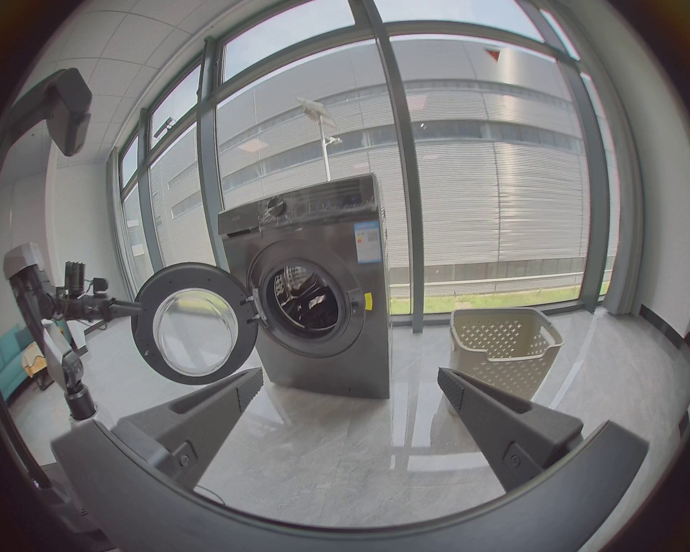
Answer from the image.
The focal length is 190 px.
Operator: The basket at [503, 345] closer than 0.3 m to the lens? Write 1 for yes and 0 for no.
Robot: 0
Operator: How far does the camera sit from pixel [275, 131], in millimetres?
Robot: The depth is 1057 mm.
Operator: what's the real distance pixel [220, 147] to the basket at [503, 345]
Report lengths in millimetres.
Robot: Estimated: 2255 mm.
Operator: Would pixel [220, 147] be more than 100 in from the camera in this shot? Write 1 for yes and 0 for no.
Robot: 0
